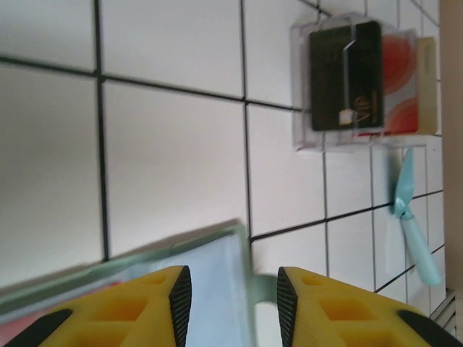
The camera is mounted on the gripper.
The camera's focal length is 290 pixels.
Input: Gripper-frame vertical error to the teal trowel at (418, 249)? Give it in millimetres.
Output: 190 mm down.
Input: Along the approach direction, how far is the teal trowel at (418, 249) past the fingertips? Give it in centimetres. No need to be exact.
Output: 23 cm.
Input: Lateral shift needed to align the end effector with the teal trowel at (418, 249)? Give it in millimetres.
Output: 254 mm right.
